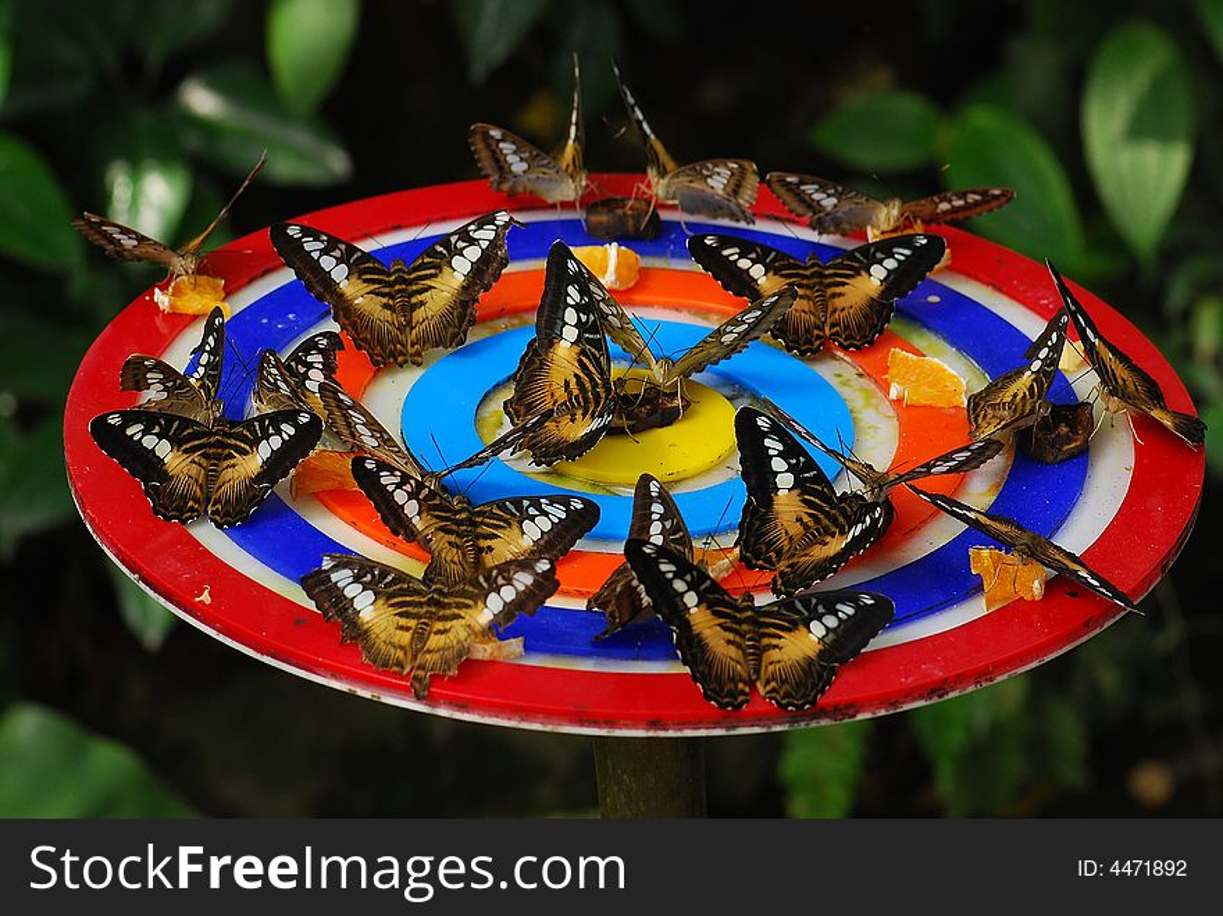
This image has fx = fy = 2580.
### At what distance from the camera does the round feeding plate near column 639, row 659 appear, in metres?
around 0.847 metres

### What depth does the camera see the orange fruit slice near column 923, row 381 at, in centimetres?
around 100.4 centimetres

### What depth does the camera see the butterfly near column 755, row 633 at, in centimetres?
around 84.0 centimetres

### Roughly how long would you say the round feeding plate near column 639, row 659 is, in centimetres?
around 40.2 centimetres

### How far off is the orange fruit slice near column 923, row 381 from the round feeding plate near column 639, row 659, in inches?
around 8.5 inches

